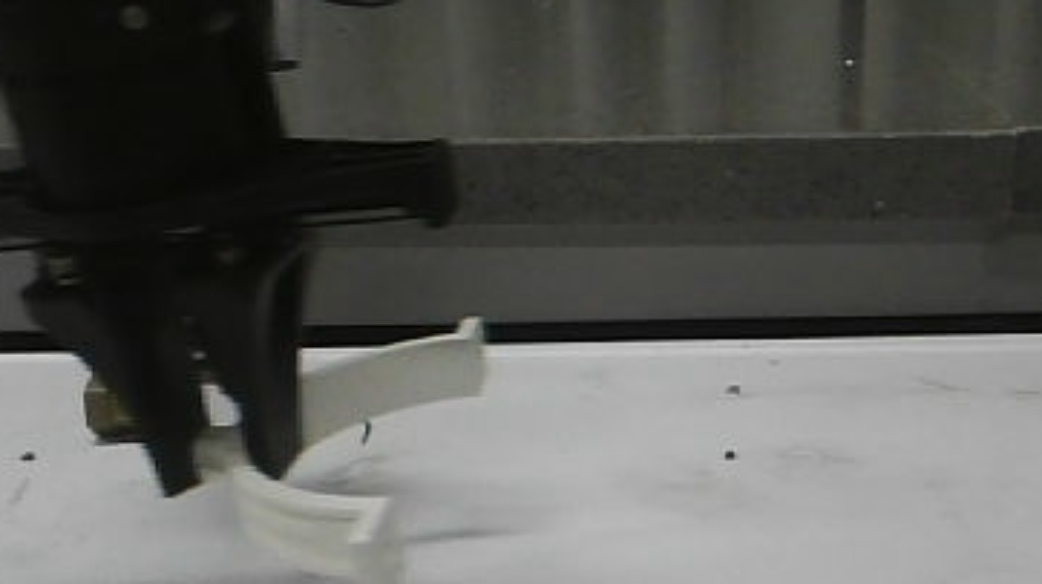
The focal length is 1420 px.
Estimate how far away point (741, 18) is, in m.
1.29
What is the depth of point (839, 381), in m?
0.62
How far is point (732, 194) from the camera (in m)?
0.62
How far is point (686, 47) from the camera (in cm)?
122.7
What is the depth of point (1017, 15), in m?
1.22
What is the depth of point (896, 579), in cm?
46.1
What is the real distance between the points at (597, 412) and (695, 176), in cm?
11.6
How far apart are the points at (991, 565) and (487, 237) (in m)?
0.29
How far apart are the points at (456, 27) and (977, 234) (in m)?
0.72
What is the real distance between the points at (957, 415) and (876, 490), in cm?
8.2
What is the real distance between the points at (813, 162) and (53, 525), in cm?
34.1
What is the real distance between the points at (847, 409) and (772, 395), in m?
0.04
